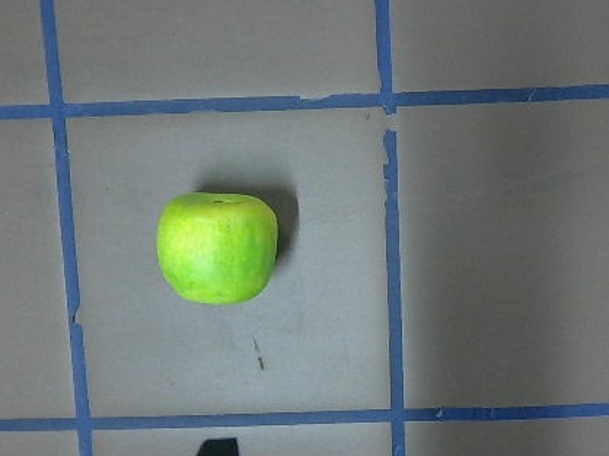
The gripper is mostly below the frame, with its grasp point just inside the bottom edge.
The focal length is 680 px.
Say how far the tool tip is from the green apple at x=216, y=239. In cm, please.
My estimate: 29.0 cm.

